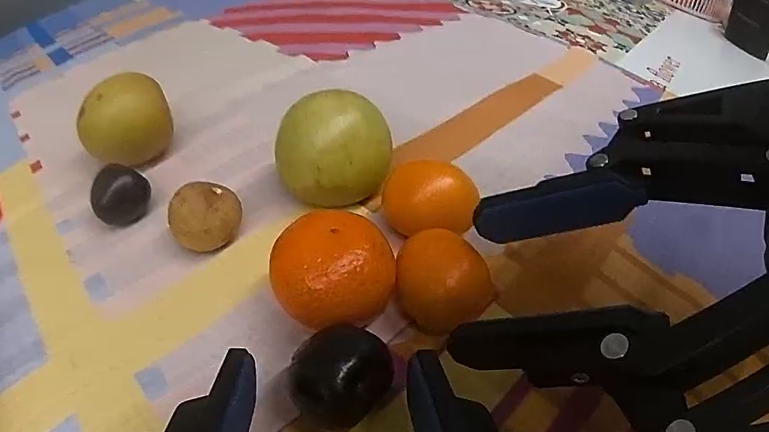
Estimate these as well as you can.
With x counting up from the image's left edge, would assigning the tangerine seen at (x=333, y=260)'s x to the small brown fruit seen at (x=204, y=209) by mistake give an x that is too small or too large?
too large
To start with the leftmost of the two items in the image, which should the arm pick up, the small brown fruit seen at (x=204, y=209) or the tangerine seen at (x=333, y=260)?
the small brown fruit
